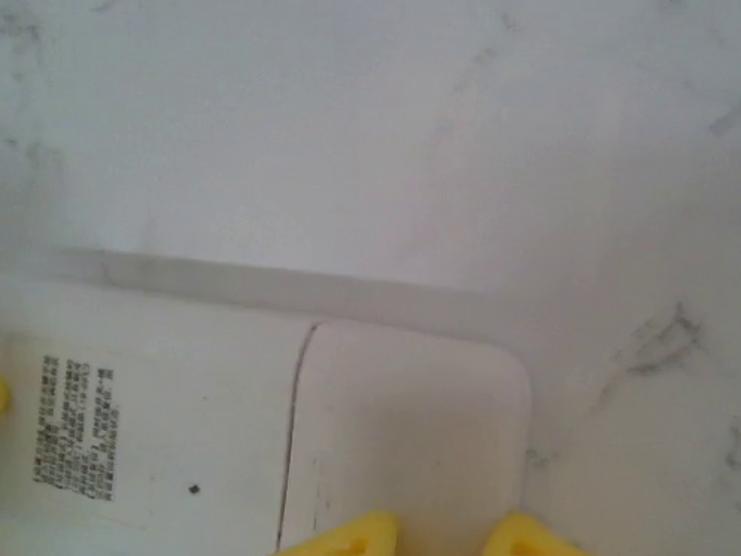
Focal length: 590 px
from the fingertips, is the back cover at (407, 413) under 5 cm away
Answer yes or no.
yes

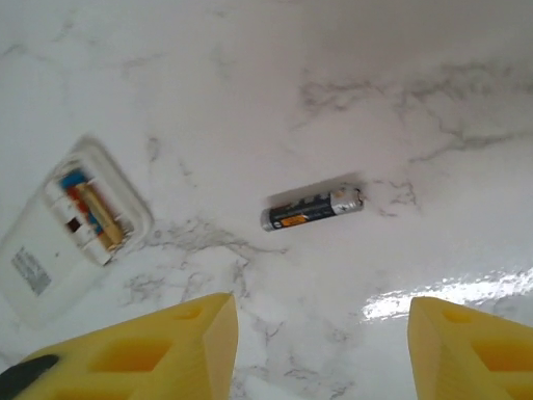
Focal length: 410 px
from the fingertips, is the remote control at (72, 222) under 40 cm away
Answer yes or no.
yes

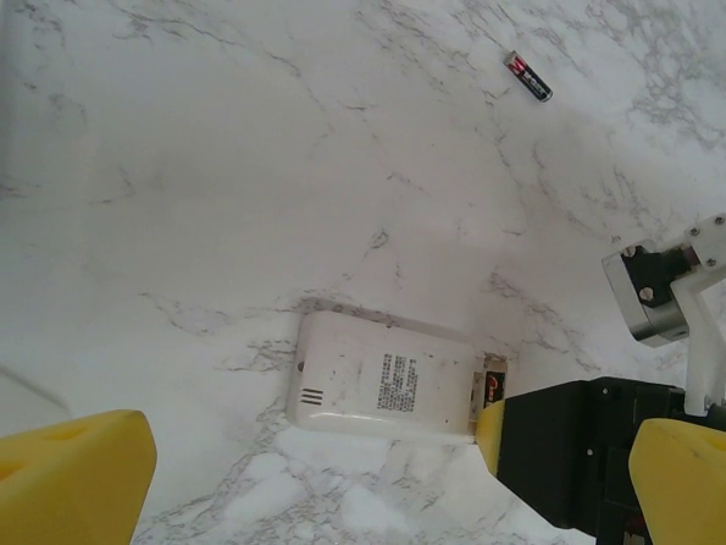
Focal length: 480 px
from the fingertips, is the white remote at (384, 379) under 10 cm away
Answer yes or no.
no

